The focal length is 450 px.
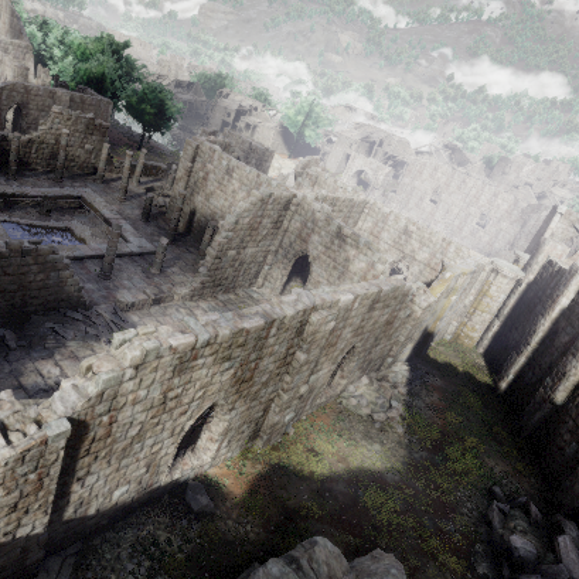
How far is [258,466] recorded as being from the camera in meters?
17.1

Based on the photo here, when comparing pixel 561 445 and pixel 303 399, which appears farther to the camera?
pixel 561 445

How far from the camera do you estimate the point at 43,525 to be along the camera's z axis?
10.1 meters

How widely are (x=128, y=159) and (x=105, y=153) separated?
3.54 meters

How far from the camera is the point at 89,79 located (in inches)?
2153

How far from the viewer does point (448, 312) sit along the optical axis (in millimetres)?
28203

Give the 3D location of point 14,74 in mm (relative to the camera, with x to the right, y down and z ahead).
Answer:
(-31314, -24529, 48204)

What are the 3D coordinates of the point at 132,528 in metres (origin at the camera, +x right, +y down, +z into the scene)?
(-4.70, 7.07, 13.39)

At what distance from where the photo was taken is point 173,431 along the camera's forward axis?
42.0 ft

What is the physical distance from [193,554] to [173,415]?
4438mm

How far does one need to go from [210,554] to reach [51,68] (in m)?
68.2

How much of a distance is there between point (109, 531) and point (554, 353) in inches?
904

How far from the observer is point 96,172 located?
3850 cm

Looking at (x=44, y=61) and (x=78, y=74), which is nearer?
(x=78, y=74)

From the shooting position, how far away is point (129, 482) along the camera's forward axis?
12547 mm

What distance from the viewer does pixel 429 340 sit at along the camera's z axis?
28.7 meters

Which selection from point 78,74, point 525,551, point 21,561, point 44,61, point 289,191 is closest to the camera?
point 21,561

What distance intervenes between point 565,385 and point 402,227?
50.0ft

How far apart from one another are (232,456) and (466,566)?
870cm

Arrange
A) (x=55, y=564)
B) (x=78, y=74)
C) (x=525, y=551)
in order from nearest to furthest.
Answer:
(x=55, y=564), (x=525, y=551), (x=78, y=74)

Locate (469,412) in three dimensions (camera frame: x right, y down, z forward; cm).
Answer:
(943, 648, 2523)

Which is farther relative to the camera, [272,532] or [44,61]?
[44,61]

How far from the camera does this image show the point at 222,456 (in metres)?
16.4
